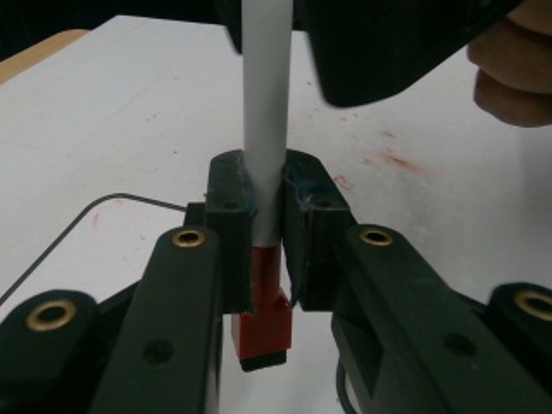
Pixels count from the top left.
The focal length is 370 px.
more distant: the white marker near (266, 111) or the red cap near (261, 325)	the red cap
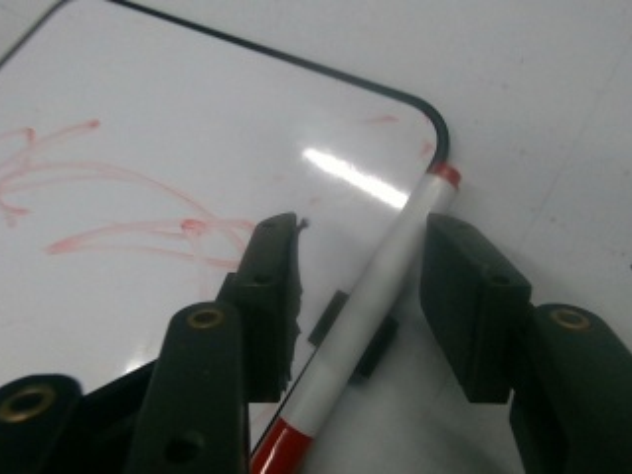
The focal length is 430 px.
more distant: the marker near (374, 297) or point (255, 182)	point (255, 182)
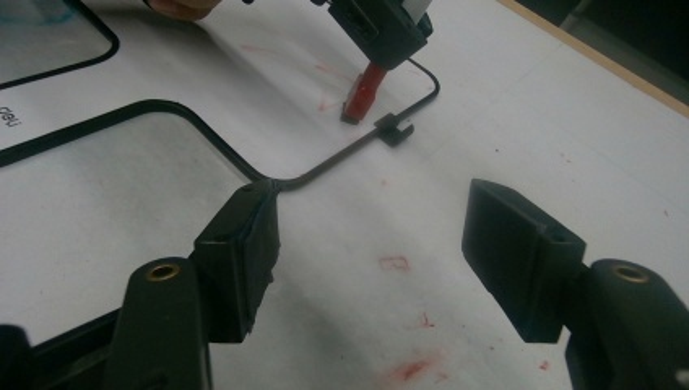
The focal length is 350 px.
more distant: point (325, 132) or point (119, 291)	point (325, 132)
